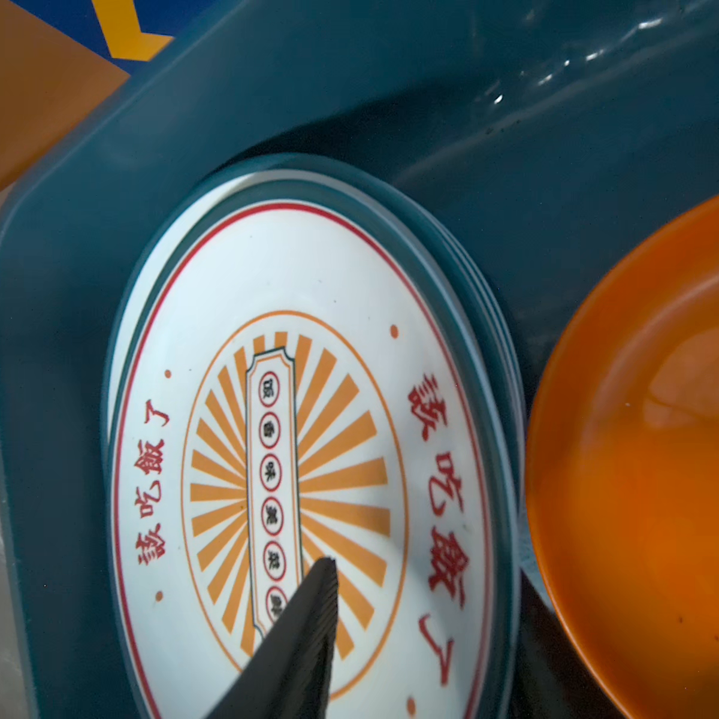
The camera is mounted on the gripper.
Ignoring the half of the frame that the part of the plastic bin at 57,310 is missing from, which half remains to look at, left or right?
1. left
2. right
1
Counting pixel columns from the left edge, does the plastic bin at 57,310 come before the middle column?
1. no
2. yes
2
